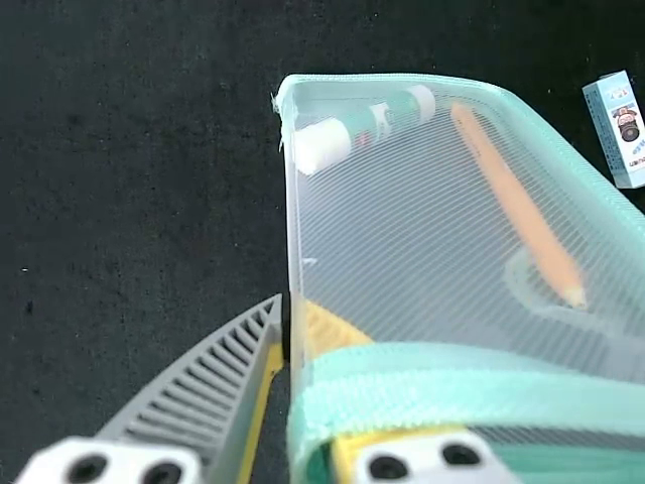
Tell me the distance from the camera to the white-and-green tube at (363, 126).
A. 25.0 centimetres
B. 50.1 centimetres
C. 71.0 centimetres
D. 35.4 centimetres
A. 25.0 centimetres
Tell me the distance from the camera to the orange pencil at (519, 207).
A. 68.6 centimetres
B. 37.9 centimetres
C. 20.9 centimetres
C. 20.9 centimetres
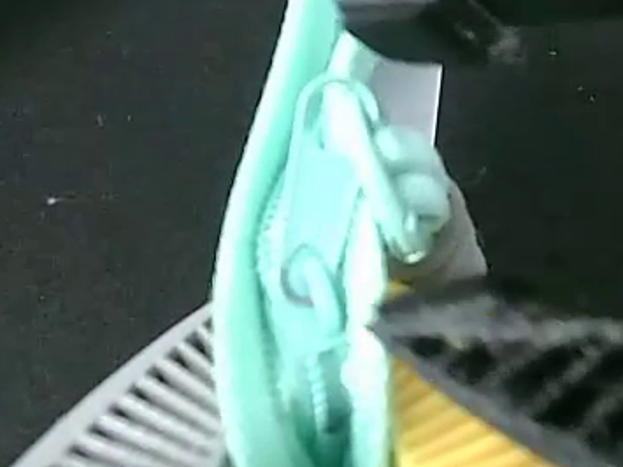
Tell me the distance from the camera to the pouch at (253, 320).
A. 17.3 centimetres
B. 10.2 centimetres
B. 10.2 centimetres
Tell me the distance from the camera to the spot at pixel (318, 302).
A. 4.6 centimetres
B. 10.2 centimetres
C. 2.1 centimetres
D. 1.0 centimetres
B. 10.2 centimetres
